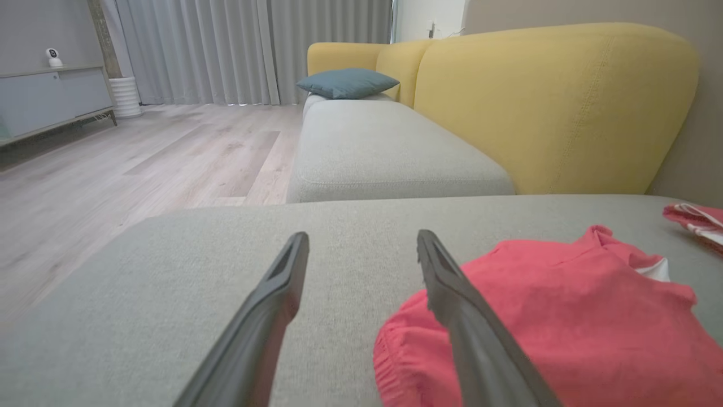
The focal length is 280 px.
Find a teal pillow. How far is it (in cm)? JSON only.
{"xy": [352, 82], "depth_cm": 159.8}
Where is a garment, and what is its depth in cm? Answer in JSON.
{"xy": [621, 349], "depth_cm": 18.1}
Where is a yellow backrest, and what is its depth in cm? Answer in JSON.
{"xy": [566, 98], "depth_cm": 57.8}
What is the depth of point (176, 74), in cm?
319.0
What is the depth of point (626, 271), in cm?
22.3
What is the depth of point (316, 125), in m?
1.01
